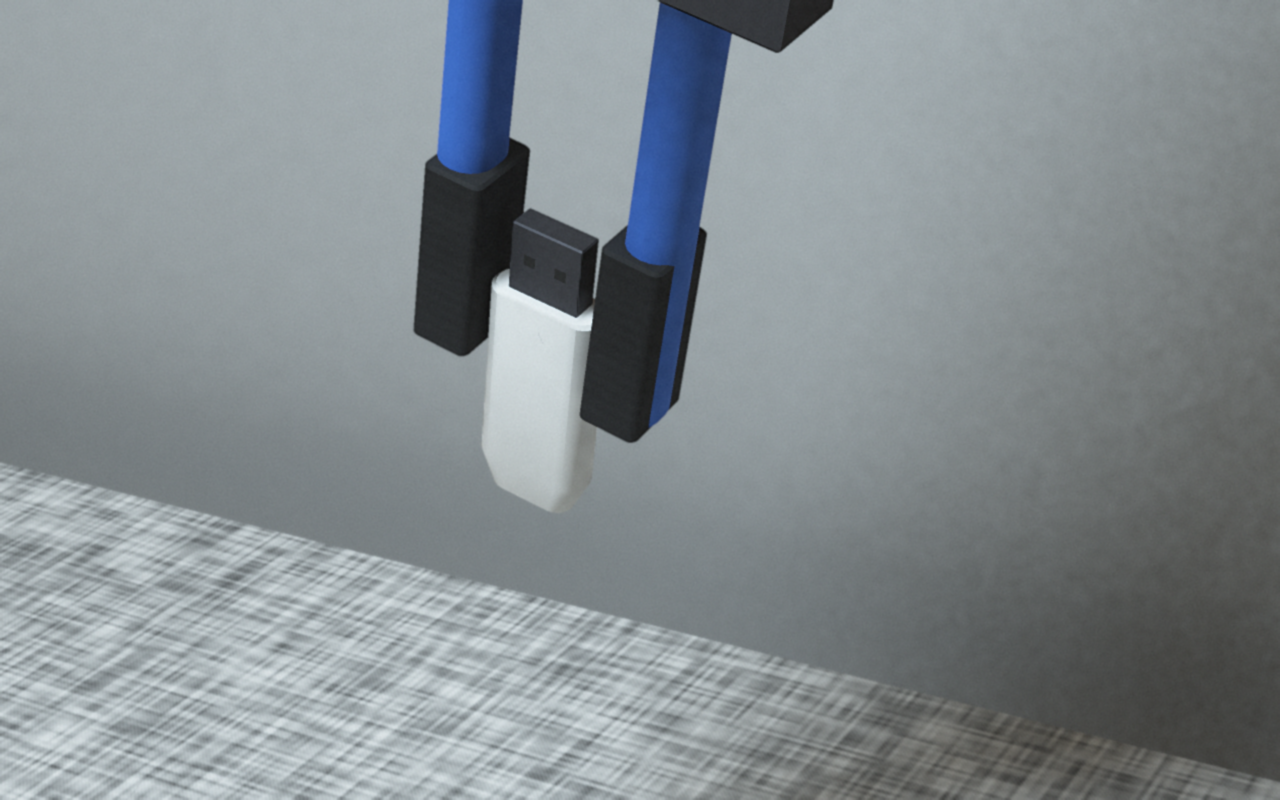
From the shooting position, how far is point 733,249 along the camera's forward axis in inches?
23.55

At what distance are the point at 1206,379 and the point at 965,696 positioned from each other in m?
0.116

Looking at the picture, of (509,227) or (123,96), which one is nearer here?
(509,227)

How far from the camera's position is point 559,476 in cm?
35.8

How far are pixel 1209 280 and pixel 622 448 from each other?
0.574 feet

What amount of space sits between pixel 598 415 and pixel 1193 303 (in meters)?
0.238

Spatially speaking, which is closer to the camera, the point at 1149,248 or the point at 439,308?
the point at 439,308

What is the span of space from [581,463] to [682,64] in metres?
0.077

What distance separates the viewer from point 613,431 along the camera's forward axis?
0.342 metres

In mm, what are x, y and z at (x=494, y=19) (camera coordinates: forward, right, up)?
(317, -19, 51)

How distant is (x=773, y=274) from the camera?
595 millimetres

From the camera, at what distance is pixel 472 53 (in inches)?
12.61

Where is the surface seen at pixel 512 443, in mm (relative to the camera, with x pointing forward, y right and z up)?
(360, -19, -7)

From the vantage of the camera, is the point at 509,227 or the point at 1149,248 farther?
the point at 1149,248

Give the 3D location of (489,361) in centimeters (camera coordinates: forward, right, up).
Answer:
(35.4, -2.2, 0.6)

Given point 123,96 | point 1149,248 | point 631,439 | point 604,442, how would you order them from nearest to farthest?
point 631,439 < point 1149,248 < point 604,442 < point 123,96

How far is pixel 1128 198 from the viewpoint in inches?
21.16

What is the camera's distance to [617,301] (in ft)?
1.074

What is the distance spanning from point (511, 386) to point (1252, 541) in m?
0.260

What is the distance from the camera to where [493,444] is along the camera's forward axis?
362mm

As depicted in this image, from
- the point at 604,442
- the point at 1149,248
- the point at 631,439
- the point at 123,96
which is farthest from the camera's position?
the point at 123,96

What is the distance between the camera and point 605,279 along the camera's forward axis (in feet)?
1.071
